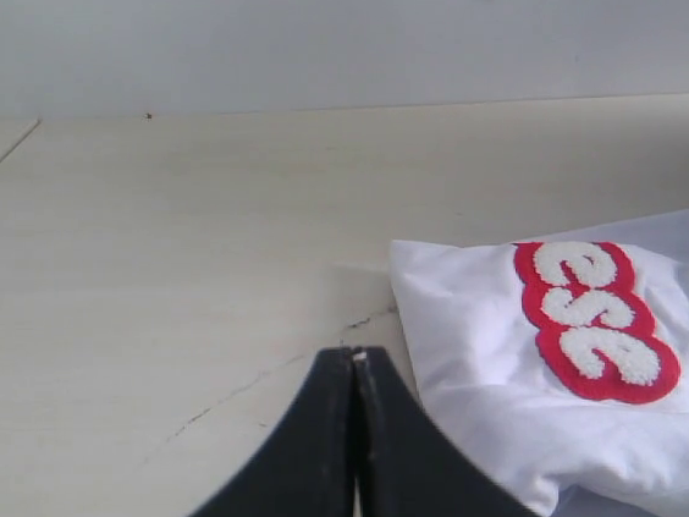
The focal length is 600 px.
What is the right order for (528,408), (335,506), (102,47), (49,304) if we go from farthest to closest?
1. (102,47)
2. (49,304)
3. (528,408)
4. (335,506)

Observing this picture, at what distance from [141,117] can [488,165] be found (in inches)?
15.65

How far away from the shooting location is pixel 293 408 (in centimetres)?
9.2

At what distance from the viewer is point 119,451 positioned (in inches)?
12.70

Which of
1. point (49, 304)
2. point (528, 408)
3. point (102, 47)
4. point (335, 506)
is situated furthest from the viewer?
point (102, 47)

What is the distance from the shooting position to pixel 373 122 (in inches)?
25.36

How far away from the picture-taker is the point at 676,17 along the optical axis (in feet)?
1.991

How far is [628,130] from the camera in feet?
1.947

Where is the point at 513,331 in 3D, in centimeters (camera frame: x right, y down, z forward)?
(9.0, 3.9, 32.3)

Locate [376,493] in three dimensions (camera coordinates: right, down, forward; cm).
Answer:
(0.4, 2.7, 7.2)

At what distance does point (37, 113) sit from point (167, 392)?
0.489 meters

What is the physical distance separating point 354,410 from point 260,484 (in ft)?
0.083

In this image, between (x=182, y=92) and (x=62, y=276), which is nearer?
(x=62, y=276)

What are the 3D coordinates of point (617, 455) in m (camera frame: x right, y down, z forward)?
(0.112, 0.080, 0.253)

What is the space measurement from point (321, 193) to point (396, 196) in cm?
6.6

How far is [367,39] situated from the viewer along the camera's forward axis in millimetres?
628

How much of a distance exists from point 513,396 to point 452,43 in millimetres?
456

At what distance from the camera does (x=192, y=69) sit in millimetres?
653

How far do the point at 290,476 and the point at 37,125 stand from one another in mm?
724

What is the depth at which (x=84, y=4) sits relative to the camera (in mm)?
615

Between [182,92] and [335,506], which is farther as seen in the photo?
[182,92]

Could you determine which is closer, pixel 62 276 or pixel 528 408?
pixel 528 408

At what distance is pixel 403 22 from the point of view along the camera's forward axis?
0.617 meters
